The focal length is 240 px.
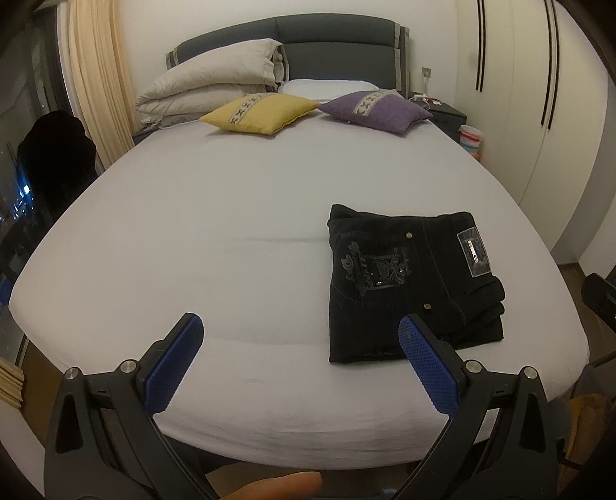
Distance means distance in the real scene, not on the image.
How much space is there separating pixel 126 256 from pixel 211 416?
1.310 ft

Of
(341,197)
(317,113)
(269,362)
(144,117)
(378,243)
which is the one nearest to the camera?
(269,362)

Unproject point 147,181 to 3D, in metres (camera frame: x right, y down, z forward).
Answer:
(-0.536, -0.248, 0.686)

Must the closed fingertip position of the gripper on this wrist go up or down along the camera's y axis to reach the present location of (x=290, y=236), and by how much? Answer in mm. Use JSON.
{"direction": "up", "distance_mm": 63}

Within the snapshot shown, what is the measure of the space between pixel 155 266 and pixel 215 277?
0.145m

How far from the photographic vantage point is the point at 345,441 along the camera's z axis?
0.641 ft

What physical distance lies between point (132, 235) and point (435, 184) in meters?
0.764

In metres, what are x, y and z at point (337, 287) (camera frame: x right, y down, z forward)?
(0.048, 0.046, 0.308)

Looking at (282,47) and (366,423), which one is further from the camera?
(282,47)

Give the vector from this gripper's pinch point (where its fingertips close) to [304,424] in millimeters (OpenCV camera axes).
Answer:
(5, 155, 84)

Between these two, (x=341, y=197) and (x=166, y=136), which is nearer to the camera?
(x=341, y=197)

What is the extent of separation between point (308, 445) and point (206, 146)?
976 millimetres

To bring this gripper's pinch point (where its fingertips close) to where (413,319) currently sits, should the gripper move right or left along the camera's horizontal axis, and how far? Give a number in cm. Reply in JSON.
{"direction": "right", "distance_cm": 5.9}

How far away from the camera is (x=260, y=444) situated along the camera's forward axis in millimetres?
199

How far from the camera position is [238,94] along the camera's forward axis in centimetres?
115.6

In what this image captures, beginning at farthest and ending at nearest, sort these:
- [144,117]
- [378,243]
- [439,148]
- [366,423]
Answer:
[144,117] > [439,148] > [378,243] > [366,423]

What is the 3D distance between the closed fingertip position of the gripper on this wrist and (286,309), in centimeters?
20.0

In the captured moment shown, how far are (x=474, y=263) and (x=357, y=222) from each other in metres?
0.202

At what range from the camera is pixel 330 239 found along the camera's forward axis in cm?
38.7

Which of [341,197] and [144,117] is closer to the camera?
[341,197]

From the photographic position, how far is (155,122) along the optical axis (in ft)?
5.290

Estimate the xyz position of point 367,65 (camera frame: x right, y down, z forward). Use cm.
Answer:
(50.5, -140.6, 134.0)

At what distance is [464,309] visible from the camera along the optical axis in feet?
0.831

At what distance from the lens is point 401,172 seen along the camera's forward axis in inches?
22.20

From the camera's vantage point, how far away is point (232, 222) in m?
0.469

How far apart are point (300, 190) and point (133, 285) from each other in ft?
1.337

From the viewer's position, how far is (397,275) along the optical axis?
316mm
